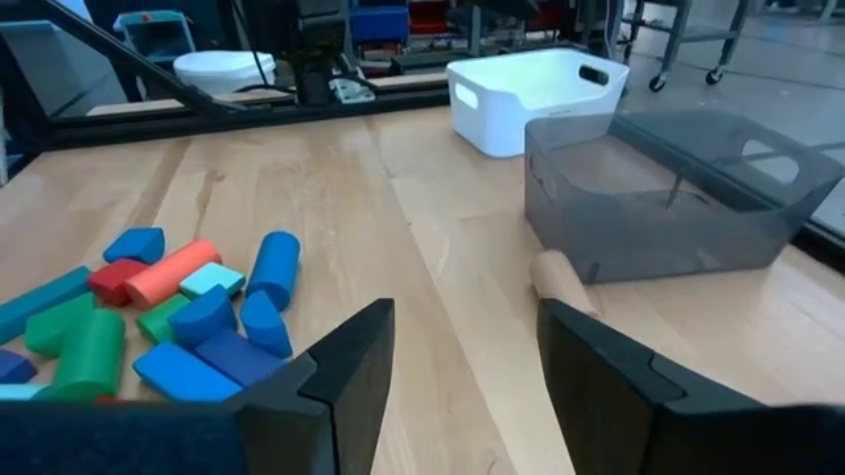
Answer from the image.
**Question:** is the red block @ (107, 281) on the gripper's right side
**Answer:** no

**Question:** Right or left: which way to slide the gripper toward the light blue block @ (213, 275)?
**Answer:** left

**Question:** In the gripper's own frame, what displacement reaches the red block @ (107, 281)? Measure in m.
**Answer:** 0.24 m left / 0.08 m down / 0.18 m forward

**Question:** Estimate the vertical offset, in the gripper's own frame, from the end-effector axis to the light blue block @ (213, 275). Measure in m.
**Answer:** 0.08 m down

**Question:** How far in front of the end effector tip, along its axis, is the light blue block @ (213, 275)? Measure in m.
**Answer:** 0.19 m

